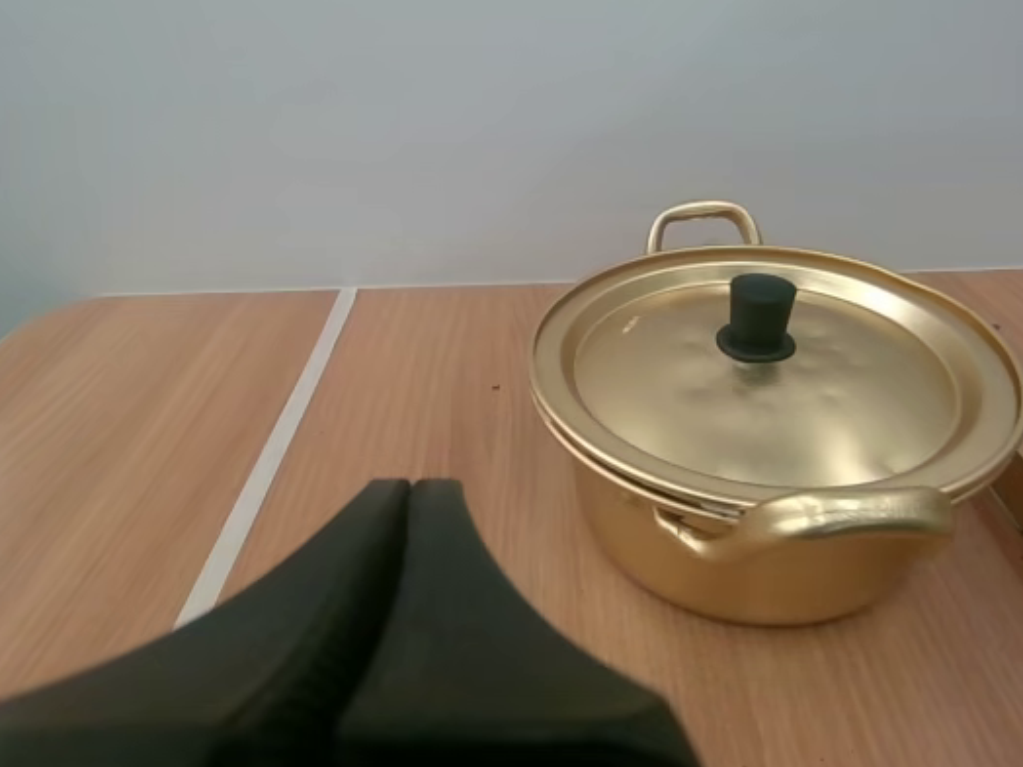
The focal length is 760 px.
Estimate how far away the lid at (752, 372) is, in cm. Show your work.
True size ≈ 16.7 cm
Edges: (568, 294), (992, 474)
Size in the image = sqrt((992 - 568)^2 + (474 - 294)^2) = 461 px
Distance = focal length * true size / size in the image = 760 * 16.7 / 461 = 27.5 cm
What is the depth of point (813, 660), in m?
0.249
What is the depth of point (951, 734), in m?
0.225
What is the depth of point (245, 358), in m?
0.445
